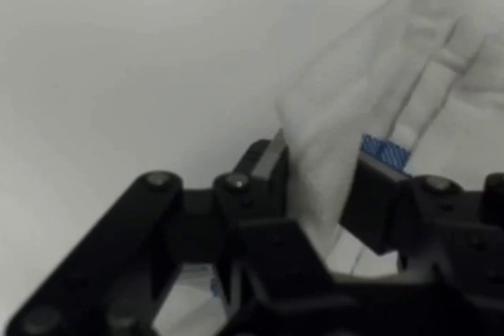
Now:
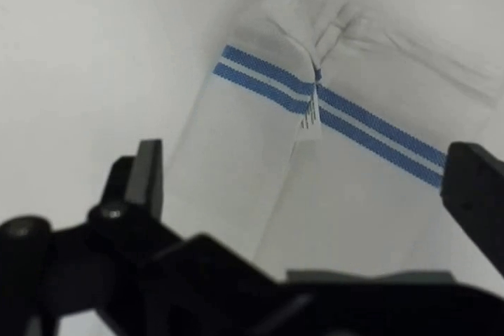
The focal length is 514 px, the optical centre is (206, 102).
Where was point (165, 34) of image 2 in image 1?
[14, 121]
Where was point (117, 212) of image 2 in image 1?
on the gripper
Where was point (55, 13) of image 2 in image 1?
out of view
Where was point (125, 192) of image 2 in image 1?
on the gripper
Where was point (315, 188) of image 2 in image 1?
hidden
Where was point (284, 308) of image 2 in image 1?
on the gripper
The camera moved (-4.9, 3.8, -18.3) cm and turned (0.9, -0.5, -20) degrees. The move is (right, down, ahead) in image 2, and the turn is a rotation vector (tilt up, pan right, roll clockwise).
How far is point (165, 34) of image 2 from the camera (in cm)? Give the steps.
Match in image 1: (14, 121)
Lens distortion: small
Corrected for the turn = (14, 121) rotated by (-0.9, 0.5, 20) degrees = (23, 63)
Shift in x = 23 - 165 = -142 px
Pixels from centre = 23 - 206 = -183 px
Depth = (focal length · move right - pixels from centre · move ahead) / shift = (514 · (-4.9) - (-183) · (-18.3)) / (-142) = (-2518.6 - 3348.9) / (-142) = -5867.5 / (-142) = 41.3 cm
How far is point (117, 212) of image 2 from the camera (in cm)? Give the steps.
Match in image 1: it moves with the camera, so can't triangulate
Depth ≈ 11.4 cm
